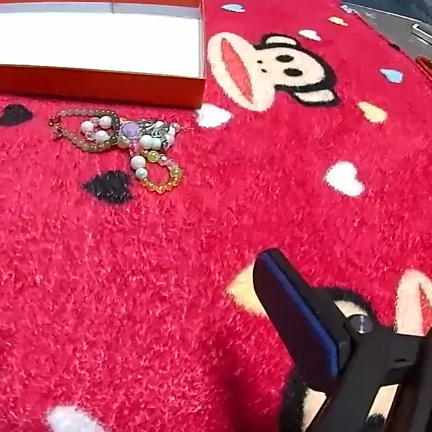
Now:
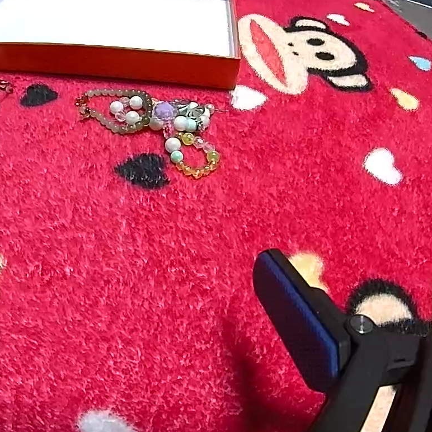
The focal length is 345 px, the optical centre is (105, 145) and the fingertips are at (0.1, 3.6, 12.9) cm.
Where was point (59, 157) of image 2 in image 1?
[32, 174]
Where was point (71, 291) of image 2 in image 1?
[41, 297]
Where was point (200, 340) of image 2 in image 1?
[158, 343]
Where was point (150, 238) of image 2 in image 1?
[113, 249]
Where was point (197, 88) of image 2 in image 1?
[165, 107]
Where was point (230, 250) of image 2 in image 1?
[188, 260]
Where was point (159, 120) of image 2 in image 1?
[125, 139]
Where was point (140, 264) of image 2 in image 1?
[103, 274]
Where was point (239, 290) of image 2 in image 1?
[196, 297]
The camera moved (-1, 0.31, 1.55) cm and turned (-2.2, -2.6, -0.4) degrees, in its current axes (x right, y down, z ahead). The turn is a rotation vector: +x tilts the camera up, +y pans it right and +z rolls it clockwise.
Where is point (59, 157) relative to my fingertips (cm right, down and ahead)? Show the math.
In image 1: (32, 174)
Lens distortion: too large to triangulate
Estimated depth ≈ 21.7 cm
Right of the camera = (x − centre x) × depth / focal length = (59 − 105) × 21.7 / 345 = -2.9 cm
Down from the camera = (y − centre y) × depth / focal length = (157 − 145) × 21.7 / 345 = 0.8 cm
Offset = (right, down, depth) − fingertips = (-2.9, 0.8, 21.7) − (0.1, 3.6, 12.9) = (-3.0, -2.8, 8.8) cm
If I closed now, would that point be between the fingertips? no
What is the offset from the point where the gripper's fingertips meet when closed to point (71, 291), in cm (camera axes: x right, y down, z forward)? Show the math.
In image 1: (41, 297)
Lens distortion: too large to triangulate
Estimated depth ≈ 15.1 cm
Right of the camera ≈ -1.6 cm
Down from the camera ≈ 6.8 cm
Offset = (right, down, depth) − fingertips = (-1.6, 6.8, 15.1) − (0.1, 3.6, 12.9) = (-1.7, 3.2, 2.2) cm
If I closed now, would that point be between the fingertips? no
